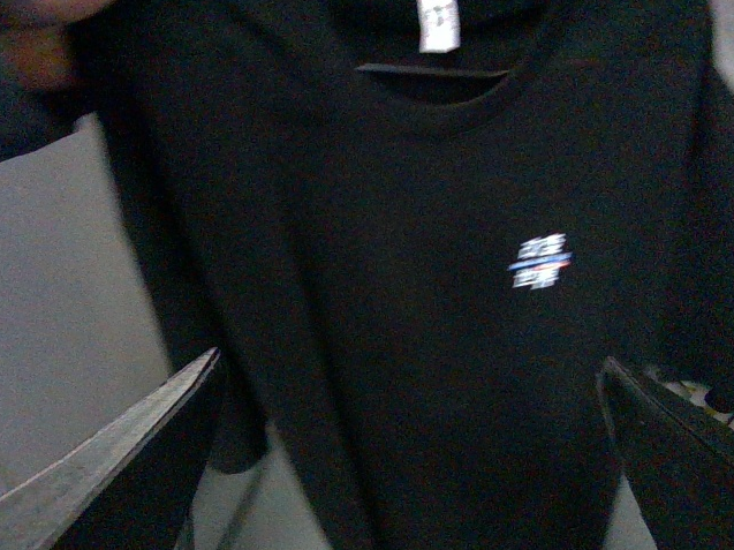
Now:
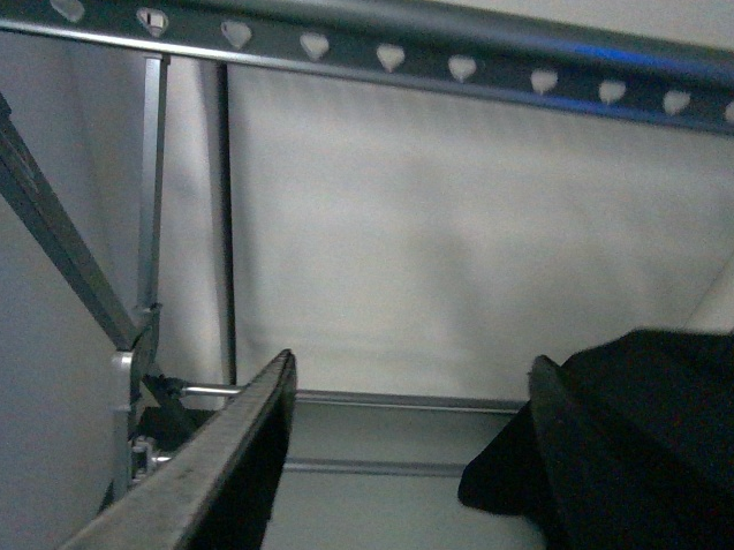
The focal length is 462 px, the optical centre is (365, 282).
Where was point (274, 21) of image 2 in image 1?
out of view
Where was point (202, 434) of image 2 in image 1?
on the gripper
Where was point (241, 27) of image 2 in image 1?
out of view
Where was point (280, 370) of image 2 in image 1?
on the gripper
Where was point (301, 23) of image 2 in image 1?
out of view
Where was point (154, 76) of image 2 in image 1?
out of view
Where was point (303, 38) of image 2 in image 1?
out of view
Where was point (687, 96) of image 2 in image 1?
out of view
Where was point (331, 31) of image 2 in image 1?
out of view
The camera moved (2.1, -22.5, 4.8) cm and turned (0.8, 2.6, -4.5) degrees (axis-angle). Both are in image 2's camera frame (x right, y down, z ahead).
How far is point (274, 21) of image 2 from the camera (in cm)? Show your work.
Same point in image 1: out of view, so can't triangulate
Depth ≈ 30.4 cm
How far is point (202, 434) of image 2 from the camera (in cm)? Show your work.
Same point in image 1: it moves with the camera, so can't triangulate
Depth ≈ 6.8 cm
